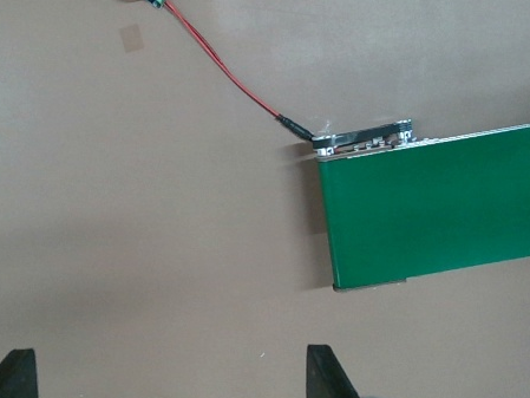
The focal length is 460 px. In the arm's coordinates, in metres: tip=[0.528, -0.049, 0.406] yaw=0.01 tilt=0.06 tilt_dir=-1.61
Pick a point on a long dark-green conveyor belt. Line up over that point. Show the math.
Long dark-green conveyor belt: at (447, 208)
Where the gripper would land: (196, 184)
Error right in the picture ≈ 0.283 m
Error up in the picture ≈ -0.021 m
Picture right, in the arm's axes = (cos(yaw), sin(yaw)) = (cos(0.01), sin(0.01)) = (1.000, 0.010)
Picture up, in the arm's axes = (-sin(yaw), cos(yaw)) = (-0.010, 1.000)
Move = error right × picture right + error up × picture up = 0.283 × (1.000, 0.010) + (-0.021) × (-0.010, 1.000) = (0.283, -0.018) m
Target = tip + move = (0.528, -0.049) + (0.283, -0.018) = (0.811, -0.067) m
Length of the move = √(0.283² + (-0.018)²) = 0.284 m
Lined up to begin with (within 0.02 m)? 0.284 ≥ 0.02, so no
